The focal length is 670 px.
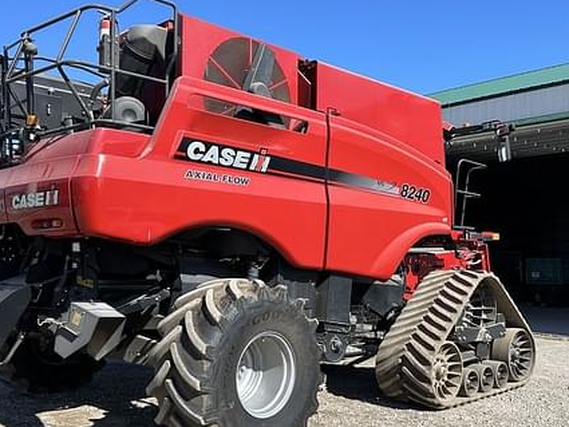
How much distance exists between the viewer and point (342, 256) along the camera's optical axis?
6.04m

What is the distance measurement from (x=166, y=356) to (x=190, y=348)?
0.55ft

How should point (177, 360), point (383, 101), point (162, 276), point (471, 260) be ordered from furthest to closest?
point (471, 260) > point (383, 101) > point (162, 276) > point (177, 360)

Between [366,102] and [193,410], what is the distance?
12.0ft

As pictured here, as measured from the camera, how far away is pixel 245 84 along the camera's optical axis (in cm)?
575

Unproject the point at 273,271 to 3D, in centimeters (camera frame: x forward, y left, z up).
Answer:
(573, 9, -49)

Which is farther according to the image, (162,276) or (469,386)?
(469,386)

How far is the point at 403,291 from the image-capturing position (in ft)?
23.4

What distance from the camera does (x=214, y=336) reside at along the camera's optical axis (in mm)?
4513

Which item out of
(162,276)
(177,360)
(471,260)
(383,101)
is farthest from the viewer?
(471,260)

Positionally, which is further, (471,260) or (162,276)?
(471,260)

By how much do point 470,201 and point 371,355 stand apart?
20.9 m

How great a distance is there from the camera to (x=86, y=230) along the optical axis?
4.44 meters

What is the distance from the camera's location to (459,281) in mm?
7105

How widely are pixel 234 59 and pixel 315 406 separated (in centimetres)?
293

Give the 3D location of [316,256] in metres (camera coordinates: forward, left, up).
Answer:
(5.79, -0.28, -0.37)

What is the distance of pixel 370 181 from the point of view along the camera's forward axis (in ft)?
21.0

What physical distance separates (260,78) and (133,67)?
1.10 m

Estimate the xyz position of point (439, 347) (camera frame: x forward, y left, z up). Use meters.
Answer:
(6.40, -1.48, -1.28)

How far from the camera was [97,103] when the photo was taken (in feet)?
20.6

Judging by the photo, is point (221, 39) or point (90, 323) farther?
point (221, 39)

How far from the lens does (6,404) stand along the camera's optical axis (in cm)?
663

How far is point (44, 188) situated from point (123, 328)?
1.27m
